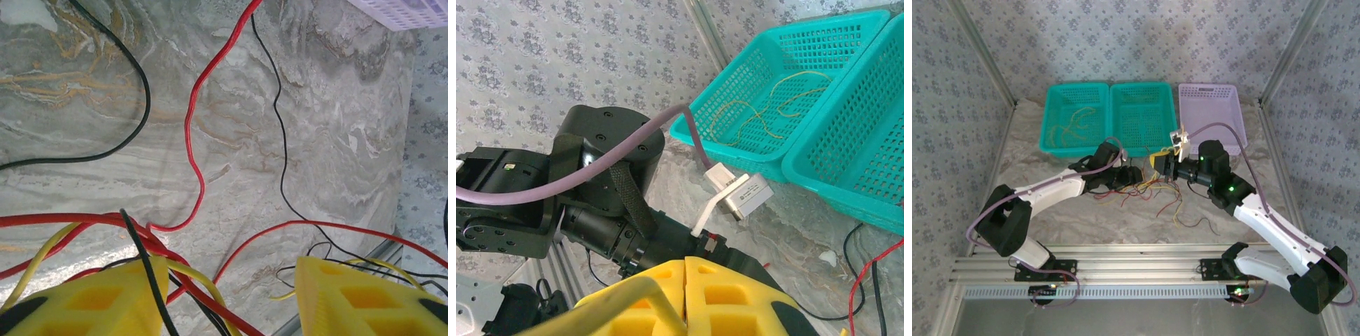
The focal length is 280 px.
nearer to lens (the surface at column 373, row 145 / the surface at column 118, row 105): The surface at column 118, row 105
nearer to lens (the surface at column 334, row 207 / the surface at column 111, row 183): The surface at column 111, row 183
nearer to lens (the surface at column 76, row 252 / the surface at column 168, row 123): The surface at column 76, row 252
